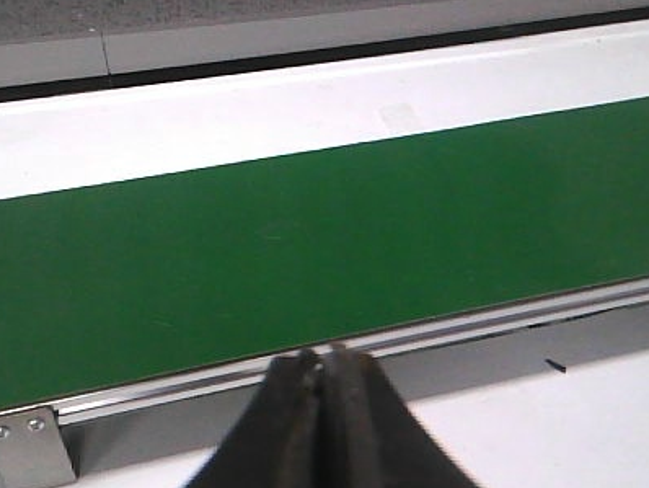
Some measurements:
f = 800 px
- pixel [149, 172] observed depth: 0.597 meters
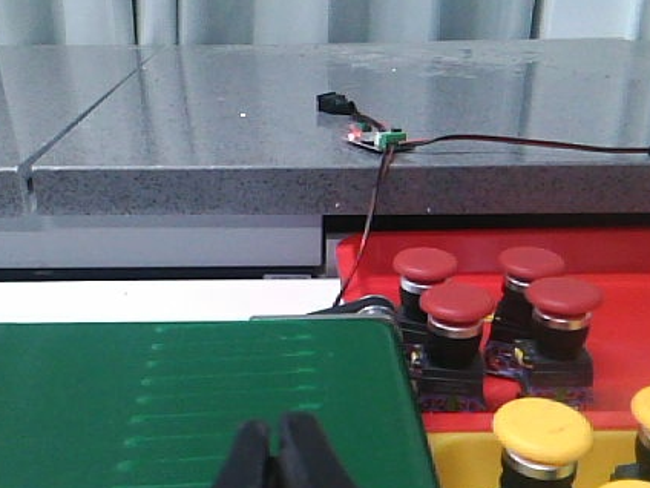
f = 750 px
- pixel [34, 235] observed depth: 0.581 meters
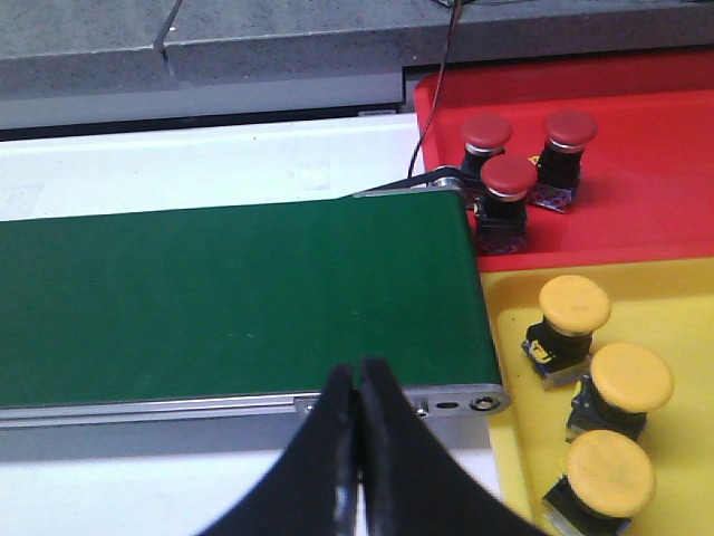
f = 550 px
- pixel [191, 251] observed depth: 0.366 meters
